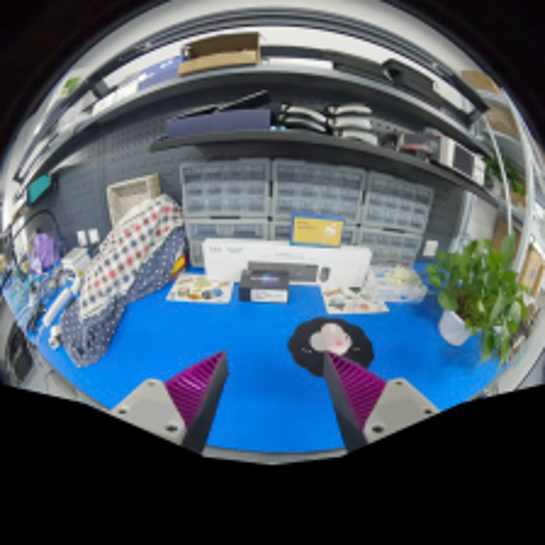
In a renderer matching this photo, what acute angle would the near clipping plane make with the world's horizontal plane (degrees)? 57
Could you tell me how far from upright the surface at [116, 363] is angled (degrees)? 90
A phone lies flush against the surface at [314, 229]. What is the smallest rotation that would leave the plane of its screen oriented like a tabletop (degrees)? 89
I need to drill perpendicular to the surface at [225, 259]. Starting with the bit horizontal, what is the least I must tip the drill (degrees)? 1
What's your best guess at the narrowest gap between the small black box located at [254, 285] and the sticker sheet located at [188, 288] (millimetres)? 37
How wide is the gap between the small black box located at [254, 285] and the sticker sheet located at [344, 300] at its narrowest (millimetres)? 110
